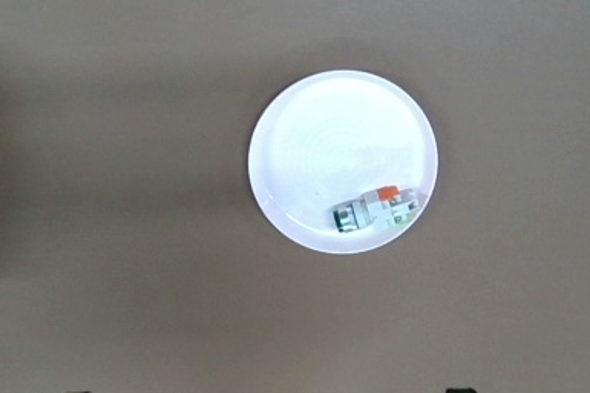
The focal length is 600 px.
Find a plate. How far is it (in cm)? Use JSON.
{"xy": [322, 145], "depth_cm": 59.0}
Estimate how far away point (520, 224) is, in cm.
61.5
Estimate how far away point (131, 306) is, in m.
0.648
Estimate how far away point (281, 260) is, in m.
0.630
